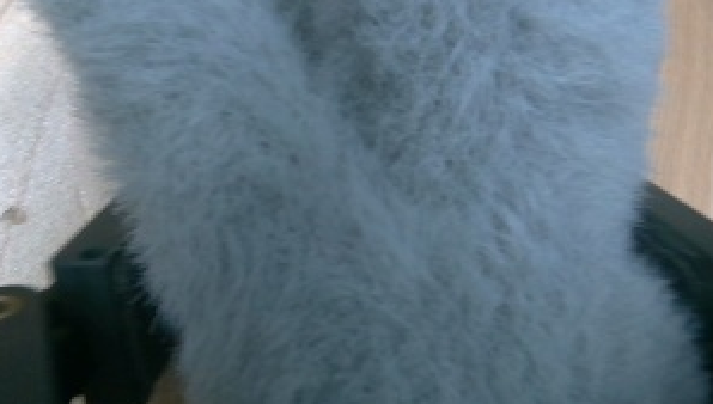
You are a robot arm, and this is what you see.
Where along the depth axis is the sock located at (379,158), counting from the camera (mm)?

67 millimeters

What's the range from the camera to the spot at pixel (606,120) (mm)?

73 millimeters

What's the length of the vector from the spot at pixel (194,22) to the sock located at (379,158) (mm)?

30 millimeters

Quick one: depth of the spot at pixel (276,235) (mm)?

64 millimeters

